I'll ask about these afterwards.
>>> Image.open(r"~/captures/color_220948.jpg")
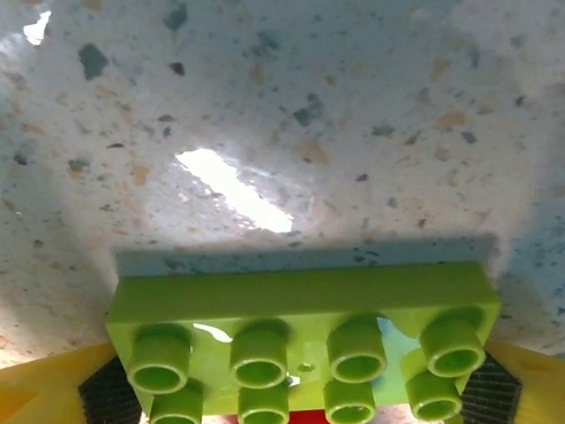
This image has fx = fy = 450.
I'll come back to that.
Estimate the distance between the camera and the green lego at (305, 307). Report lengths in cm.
The camera is separated from the green lego at (305, 307) by 7.1 cm.
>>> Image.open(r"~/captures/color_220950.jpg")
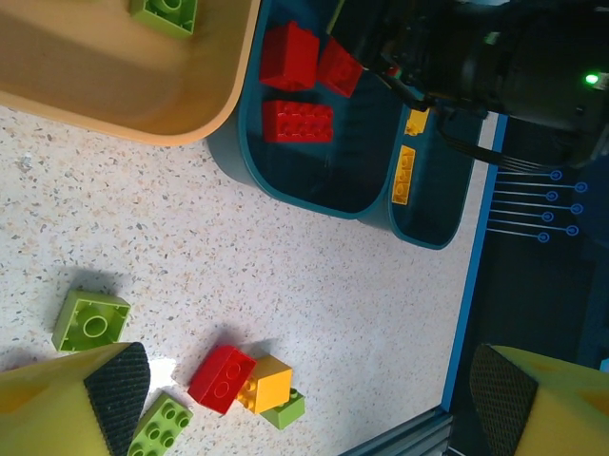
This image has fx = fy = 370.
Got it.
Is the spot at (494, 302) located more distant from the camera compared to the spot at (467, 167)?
Yep.
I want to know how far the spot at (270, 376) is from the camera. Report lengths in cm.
The spot at (270, 376) lies at roughly 31.2 cm from the camera.
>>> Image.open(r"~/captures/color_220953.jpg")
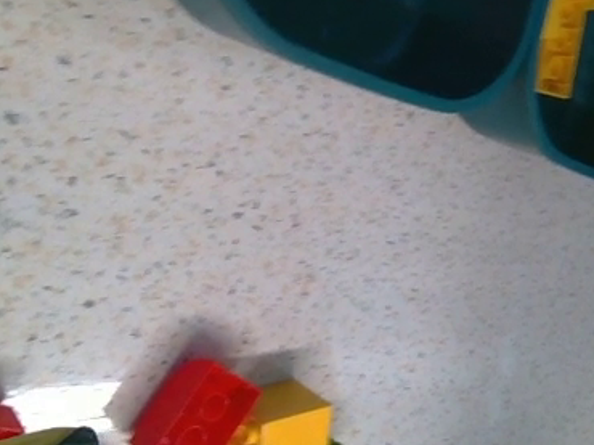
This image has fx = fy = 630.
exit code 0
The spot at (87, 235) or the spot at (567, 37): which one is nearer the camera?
Of the two, the spot at (87, 235) and the spot at (567, 37), the one nearest the camera is the spot at (87, 235).
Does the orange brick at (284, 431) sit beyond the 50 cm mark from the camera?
Nope.
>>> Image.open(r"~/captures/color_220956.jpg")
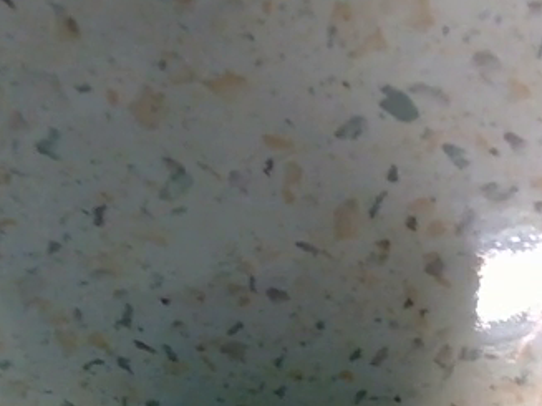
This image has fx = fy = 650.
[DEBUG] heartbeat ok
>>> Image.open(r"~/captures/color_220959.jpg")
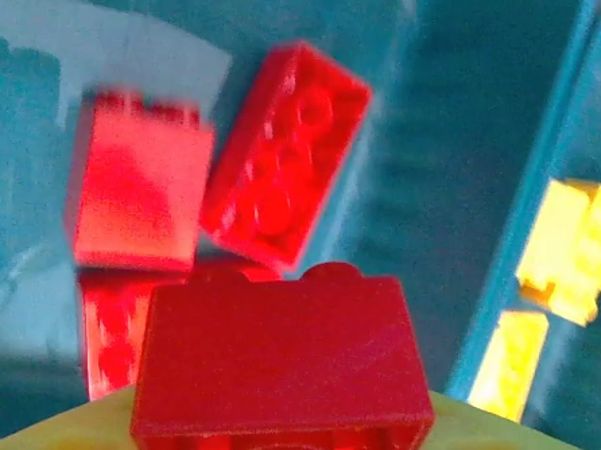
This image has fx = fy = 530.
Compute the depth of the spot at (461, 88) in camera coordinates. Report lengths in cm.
The spot at (461, 88) is at a depth of 17.8 cm.
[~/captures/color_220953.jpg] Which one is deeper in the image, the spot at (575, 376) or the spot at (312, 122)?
Of the spot at (312, 122) and the spot at (575, 376), the one farther from the camera is the spot at (575, 376).
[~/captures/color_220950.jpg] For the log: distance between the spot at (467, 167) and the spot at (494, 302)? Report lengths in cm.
The distance from the spot at (467, 167) to the spot at (494, 302) is 35.3 cm.
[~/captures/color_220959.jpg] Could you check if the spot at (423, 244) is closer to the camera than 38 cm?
Yep.
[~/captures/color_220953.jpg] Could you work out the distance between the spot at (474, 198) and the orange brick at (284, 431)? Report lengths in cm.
Straight-line distance, the spot at (474, 198) to the orange brick at (284, 431): 18.0 cm.
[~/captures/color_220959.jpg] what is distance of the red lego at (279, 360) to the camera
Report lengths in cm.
In camera coordinates, the red lego at (279, 360) has a depth of 6.3 cm.
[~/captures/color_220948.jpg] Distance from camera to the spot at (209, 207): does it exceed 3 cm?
Yep.
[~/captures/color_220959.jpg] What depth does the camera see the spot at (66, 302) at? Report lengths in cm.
The distance between the camera and the spot at (66, 302) comes out to 16.1 cm.
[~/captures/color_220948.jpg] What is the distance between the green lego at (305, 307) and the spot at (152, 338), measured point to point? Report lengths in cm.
A straight line from the green lego at (305, 307) to the spot at (152, 338) would be 2.4 cm long.
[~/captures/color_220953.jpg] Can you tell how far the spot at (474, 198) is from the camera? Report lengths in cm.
The spot at (474, 198) has a depth from the camera of 36.8 cm.
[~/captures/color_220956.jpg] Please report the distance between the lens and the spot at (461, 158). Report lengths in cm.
From the look of it, the spot at (461, 158) is 7.7 cm from the camera.
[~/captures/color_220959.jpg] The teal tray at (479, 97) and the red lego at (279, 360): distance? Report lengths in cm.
The segment joining the teal tray at (479, 97) and the red lego at (279, 360) has a length of 13.8 cm.
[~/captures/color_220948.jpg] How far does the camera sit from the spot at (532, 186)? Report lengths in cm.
The spot at (532, 186) appears at a camera distance of 6.8 cm.
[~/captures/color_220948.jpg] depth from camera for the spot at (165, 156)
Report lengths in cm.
The camera is separated from the spot at (165, 156) by 6.2 cm.
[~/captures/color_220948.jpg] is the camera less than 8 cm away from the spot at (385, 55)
Yep.
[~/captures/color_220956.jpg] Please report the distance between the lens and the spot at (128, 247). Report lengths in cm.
Looking through the camera, the spot at (128, 247) is about 7.9 cm away.
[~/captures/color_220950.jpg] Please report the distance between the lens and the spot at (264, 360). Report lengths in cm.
The distance from the camera to the spot at (264, 360) is 33.8 cm.
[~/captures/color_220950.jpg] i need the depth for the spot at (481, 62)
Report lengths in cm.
The distance from the camera to the spot at (481, 62) is 20.6 cm.
